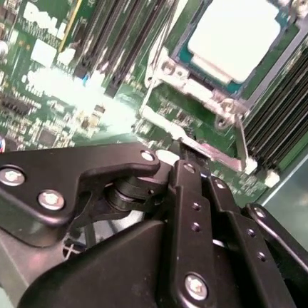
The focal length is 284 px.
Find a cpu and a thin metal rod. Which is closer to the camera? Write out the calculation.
Cpu: at (237, 38), depth ≈ 16.4 cm
Thin metal rod: at (240, 142), depth ≈ 19.1 cm
Depths: 16.4 < 19.1
Answer: cpu
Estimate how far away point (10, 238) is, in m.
0.07
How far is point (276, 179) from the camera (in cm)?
19.7
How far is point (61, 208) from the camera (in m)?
0.07
